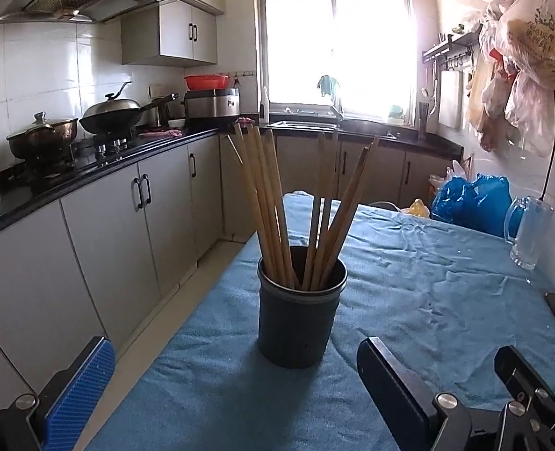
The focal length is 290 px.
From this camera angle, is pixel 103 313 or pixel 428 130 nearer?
pixel 103 313

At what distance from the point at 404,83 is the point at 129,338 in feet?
7.564

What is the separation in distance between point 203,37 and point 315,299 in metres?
2.108

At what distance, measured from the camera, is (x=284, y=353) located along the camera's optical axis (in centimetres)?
25.2

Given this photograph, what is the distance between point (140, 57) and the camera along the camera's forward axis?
1.331 metres

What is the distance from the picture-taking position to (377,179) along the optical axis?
152.1 cm

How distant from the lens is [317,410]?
217 millimetres

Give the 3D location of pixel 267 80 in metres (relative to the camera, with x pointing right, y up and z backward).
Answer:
(-0.046, 1.124, -2.031)

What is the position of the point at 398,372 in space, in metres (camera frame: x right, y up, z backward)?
(0.042, -0.046, -0.080)

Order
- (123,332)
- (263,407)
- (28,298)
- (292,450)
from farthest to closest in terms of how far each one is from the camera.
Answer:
(123,332), (28,298), (263,407), (292,450)

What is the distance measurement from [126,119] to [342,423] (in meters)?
1.312

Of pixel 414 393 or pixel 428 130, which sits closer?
pixel 414 393

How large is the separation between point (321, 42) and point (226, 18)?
29.29 inches

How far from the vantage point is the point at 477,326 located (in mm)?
319

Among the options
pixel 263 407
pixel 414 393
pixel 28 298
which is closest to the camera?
pixel 414 393

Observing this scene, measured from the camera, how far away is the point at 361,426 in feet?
0.659

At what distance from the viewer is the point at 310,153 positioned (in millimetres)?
1566

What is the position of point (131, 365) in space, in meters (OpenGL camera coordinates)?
(-0.584, -0.562, -0.953)

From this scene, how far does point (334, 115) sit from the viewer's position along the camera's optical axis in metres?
1.966

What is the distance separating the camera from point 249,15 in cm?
174.6

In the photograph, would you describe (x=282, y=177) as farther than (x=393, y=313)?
Yes

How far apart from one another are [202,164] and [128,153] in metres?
0.547

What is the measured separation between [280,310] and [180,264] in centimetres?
130.5
